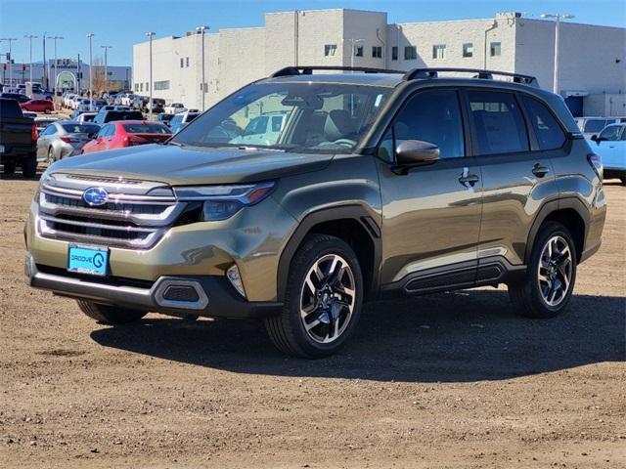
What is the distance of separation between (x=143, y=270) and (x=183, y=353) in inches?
37.6

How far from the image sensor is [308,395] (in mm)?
6301

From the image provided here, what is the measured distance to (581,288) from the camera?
35.9 ft

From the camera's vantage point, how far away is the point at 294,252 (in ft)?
22.5

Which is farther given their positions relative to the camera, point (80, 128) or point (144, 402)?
point (80, 128)

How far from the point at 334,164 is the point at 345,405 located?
174 centimetres

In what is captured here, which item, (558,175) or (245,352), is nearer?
(245,352)

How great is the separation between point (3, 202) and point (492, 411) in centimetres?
1506

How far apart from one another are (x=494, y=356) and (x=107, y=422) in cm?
309

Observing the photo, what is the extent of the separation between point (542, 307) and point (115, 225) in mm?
3930

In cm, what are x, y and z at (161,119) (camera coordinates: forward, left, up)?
(6384, 882, 671)

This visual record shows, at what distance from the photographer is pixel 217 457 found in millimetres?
5082

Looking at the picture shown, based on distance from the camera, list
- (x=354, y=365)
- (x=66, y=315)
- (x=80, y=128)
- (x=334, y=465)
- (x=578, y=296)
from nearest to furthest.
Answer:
(x=334, y=465) → (x=354, y=365) → (x=66, y=315) → (x=578, y=296) → (x=80, y=128)

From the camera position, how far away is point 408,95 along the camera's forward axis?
7848mm

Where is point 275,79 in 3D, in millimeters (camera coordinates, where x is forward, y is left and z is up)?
(8656, 298, 1227)

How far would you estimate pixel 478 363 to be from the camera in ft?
24.2

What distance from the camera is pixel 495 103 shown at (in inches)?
346

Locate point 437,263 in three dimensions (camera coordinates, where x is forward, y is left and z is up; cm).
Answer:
(790, -90, -21)

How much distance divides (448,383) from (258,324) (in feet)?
6.50

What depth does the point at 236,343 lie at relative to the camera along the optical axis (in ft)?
25.1

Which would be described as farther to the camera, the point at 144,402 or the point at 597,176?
the point at 597,176

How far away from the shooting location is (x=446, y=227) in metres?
7.92

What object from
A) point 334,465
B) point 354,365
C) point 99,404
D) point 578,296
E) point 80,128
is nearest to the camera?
point 334,465
